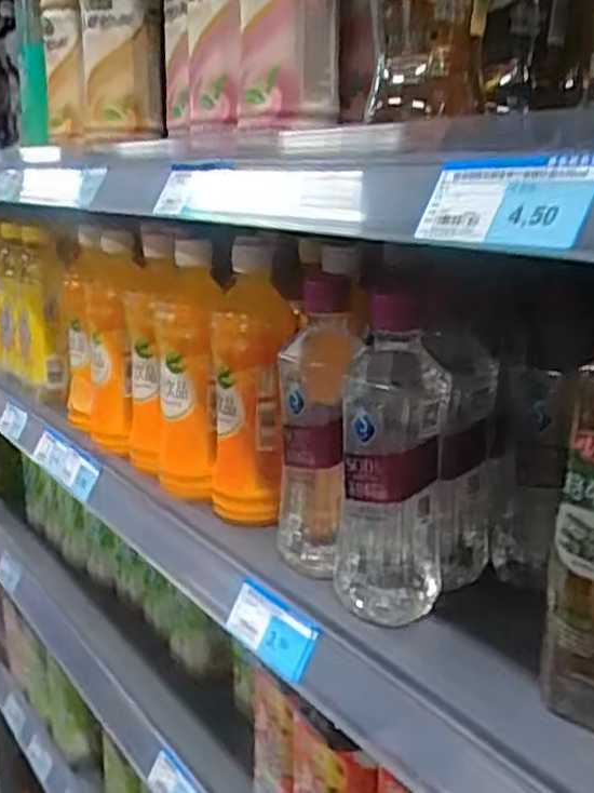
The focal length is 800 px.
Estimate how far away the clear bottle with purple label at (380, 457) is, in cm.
49.0
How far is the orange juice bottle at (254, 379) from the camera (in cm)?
61.8
